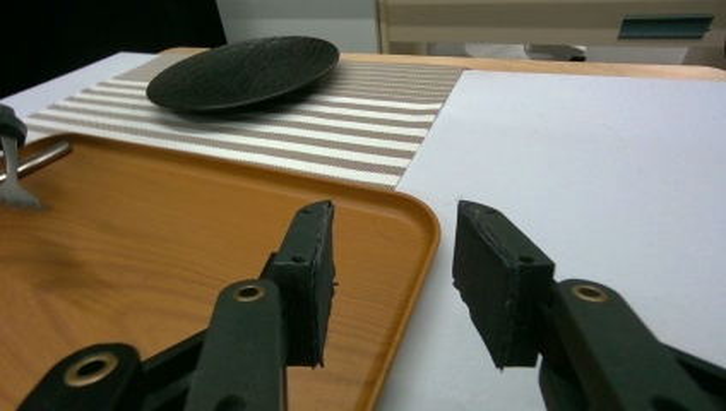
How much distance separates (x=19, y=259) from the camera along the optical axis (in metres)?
0.23

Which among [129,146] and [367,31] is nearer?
[129,146]

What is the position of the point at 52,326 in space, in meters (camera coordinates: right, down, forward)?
(-0.155, 0.060, 0.185)

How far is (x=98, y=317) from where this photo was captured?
18.6 centimetres

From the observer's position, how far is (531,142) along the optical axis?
0.28 m

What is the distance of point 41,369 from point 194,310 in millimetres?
67

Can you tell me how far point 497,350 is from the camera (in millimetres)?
80

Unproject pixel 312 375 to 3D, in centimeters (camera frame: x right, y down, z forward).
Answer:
(-2.0, 7.0, 15.3)

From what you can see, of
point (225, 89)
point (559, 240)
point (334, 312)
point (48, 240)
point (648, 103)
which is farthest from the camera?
point (225, 89)

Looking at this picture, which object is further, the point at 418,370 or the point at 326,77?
the point at 326,77

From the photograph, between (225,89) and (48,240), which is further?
(225,89)

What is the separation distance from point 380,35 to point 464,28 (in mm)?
319

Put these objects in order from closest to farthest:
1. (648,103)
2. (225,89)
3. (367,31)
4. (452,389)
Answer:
(452,389), (648,103), (225,89), (367,31)

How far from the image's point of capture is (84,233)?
0.24 meters

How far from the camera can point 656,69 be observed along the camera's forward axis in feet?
1.26

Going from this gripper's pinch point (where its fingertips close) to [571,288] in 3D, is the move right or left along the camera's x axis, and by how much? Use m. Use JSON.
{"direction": "right", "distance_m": 0.030}

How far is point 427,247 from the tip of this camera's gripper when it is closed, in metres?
0.09

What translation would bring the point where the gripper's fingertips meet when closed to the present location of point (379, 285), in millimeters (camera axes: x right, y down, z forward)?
(0, 31, 74)

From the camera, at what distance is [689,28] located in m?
1.07

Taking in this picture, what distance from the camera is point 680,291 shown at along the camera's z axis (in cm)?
16.9

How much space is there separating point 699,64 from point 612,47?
238 mm

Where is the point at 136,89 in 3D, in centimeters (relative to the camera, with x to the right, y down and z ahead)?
(-27.6, -14.3, 45.2)

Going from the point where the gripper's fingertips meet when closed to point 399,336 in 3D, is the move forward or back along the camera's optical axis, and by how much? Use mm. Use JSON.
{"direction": "forward", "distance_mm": 39}

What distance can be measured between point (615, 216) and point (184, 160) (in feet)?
0.98

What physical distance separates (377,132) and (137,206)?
188 millimetres

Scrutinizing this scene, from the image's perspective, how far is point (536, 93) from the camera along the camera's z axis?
338 millimetres

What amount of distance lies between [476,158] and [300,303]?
22.1cm
